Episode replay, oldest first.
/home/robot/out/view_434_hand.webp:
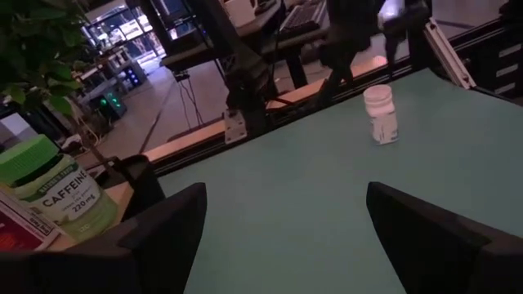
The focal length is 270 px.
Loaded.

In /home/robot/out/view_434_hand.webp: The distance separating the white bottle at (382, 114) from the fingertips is 33.1 cm.
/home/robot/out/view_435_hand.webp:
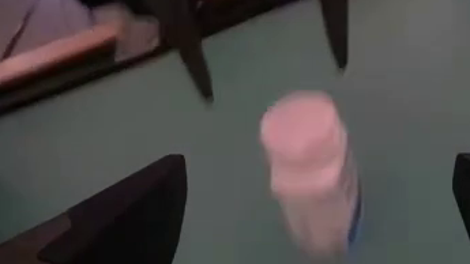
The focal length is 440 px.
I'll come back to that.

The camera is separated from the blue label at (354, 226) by 24.9 cm.
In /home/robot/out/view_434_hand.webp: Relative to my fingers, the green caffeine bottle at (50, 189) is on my left.
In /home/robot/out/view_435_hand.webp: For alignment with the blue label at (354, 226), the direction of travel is right.
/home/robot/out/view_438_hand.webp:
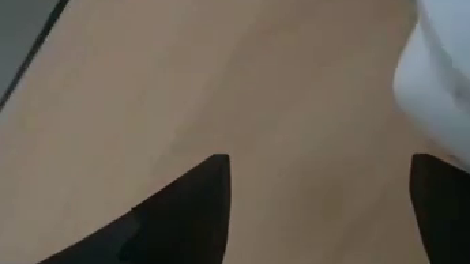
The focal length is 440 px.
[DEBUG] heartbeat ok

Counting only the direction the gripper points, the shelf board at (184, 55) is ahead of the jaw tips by 4.9 cm.
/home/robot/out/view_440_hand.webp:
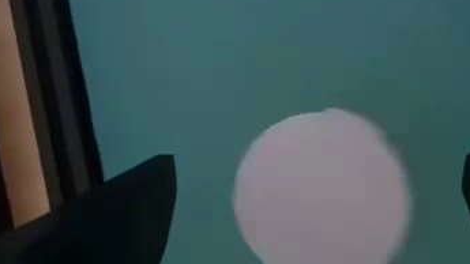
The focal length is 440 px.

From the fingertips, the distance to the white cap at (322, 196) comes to 0.5 cm.
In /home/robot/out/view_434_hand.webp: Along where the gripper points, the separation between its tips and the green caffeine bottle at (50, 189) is 9.1 cm.
